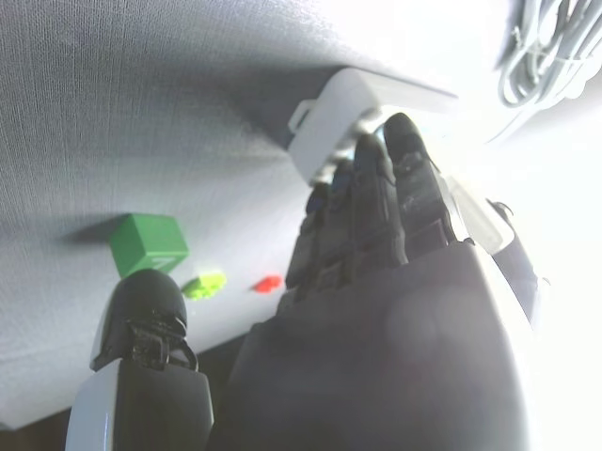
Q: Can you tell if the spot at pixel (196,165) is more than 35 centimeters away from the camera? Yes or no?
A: No.
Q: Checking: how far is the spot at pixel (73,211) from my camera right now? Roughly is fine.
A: 15 centimeters.
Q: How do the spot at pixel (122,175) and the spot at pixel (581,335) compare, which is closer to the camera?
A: The spot at pixel (122,175).
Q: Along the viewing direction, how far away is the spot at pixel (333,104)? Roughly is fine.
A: 16 centimeters.
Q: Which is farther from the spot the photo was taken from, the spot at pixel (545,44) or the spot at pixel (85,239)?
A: The spot at pixel (545,44).
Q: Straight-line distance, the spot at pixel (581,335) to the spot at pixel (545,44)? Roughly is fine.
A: 52 centimeters.
